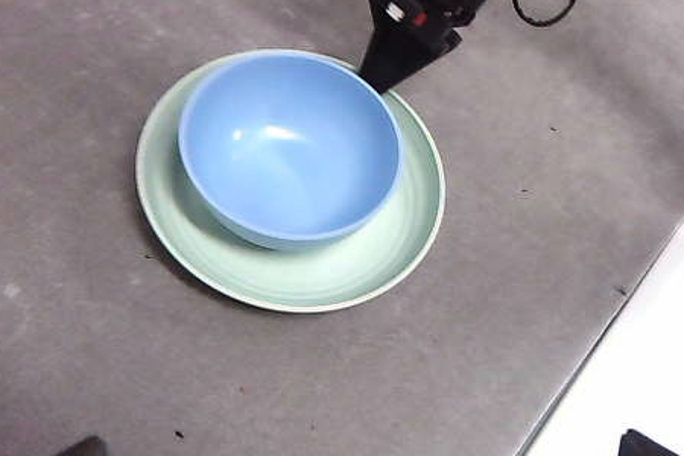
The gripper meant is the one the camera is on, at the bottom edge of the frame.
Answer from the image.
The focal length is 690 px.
The plate at (324,278): nearer than 0.48 m to the end effector's fingertips? True or false?

true

the bowl at (289,148) less than 0.2 m from the end effector fingertips
True or false?

false

